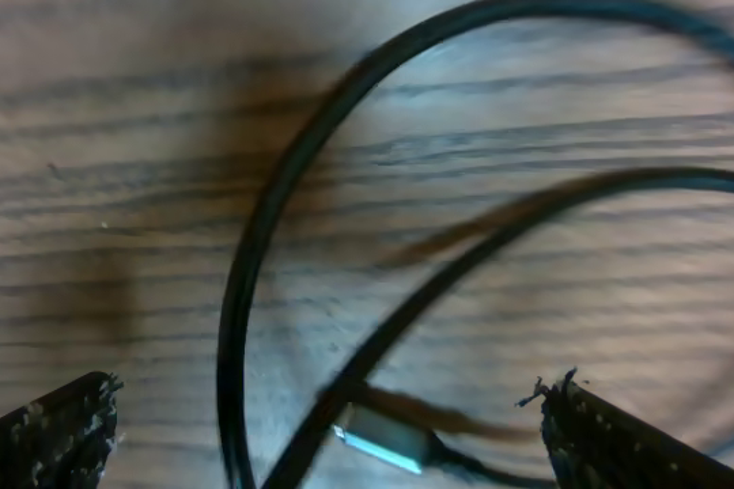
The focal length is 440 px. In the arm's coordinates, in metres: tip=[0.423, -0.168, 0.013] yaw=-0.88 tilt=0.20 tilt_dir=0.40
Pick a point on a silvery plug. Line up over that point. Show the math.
Silvery plug: at (382, 446)
Going straight down, the gripper lands at: (328, 362)
Error right in the picture ≈ 0.013 m
Error up in the picture ≈ -0.020 m
Picture right, in the arm's axes = (cos(yaw), sin(yaw)) = (cos(-0.88), sin(-0.88)) = (0.637, -0.771)
Picture up, in the arm's axes = (-sin(yaw), cos(yaw)) = (0.771, 0.637)
Move = error right × picture right + error up × picture up = 0.013 × (0.637, -0.771) + (-0.020) × (0.771, 0.637) = (-0.007, -0.023) m
Goal = tip + move = (0.423, -0.168) + (-0.007, -0.023) = (0.416, -0.191) m
Distance to move = √((-0.007)² + (-0.023)²) = 0.024 m
Lined up already (within 0.02 m)? 0.024 ≥ 0.02, so no
